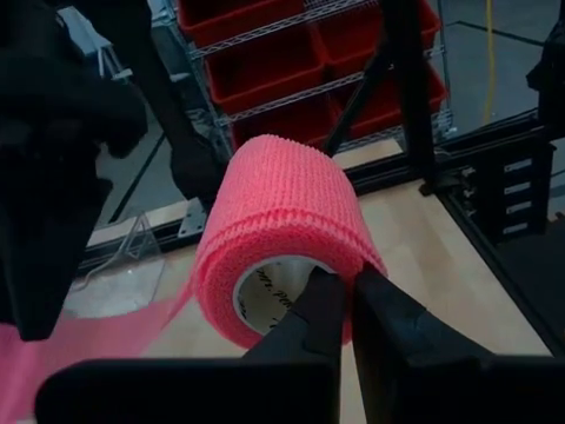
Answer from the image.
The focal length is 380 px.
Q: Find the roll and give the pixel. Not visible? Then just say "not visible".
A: (284,224)
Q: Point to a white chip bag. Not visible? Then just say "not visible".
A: not visible
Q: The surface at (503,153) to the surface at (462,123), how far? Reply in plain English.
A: The vector from the surface at (503,153) to the surface at (462,123) has a length of 81.8 inches.
